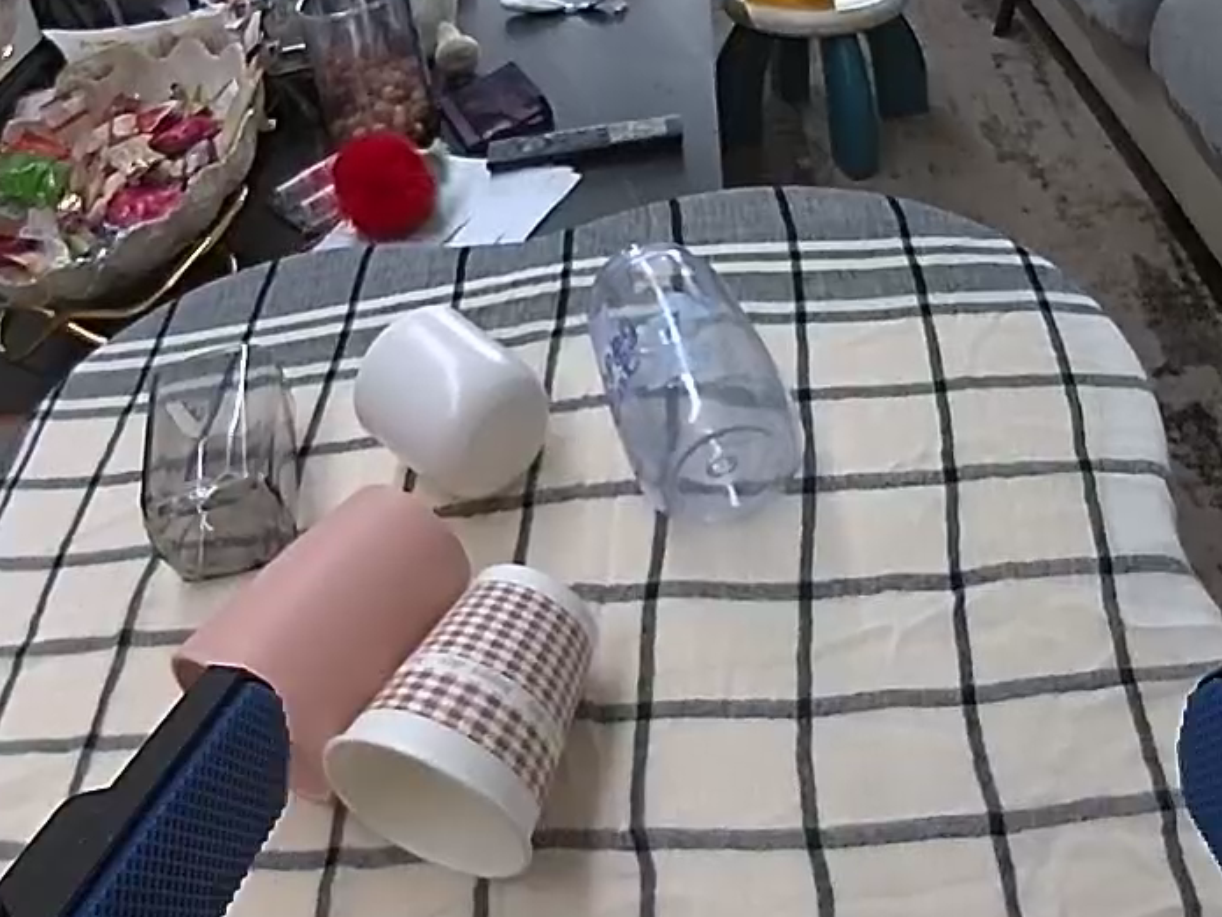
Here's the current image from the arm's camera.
Question: the white cup seen at (450, 399), width
Answer: 8.6 cm

Question: Give me the depth of the pink cup seen at (371, 573).
Answer: 37.0 cm

